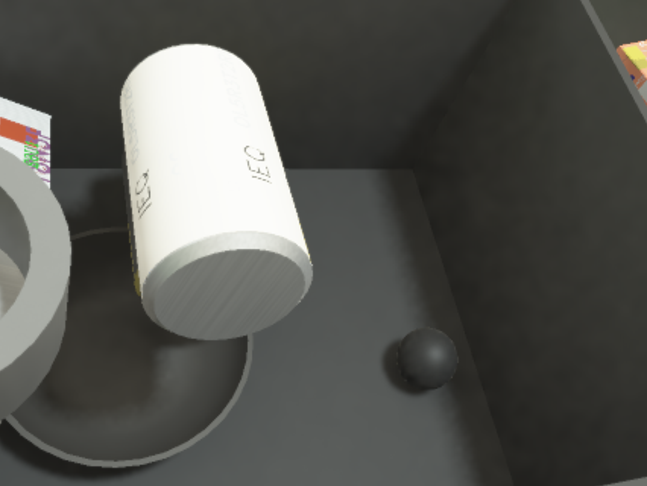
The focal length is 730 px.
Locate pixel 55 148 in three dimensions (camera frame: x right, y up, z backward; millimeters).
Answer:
(-173, 62, -478)

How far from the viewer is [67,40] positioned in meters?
0.403

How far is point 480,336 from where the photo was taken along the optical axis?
49.7 cm

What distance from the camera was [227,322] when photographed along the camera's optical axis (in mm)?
295

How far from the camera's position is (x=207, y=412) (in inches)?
16.34

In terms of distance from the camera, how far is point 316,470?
43.7cm

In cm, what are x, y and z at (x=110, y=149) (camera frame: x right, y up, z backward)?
(-14.2, 6.2, -49.0)

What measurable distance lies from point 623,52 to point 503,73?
0.267 ft

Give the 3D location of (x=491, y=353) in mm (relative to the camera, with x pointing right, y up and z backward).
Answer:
(112, -74, -485)

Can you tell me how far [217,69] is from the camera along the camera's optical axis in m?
0.322

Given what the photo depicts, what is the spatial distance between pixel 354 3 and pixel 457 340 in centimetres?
24.0

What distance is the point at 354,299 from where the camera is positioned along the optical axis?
506 mm

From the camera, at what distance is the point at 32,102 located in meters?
0.439

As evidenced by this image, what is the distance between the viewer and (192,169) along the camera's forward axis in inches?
11.02
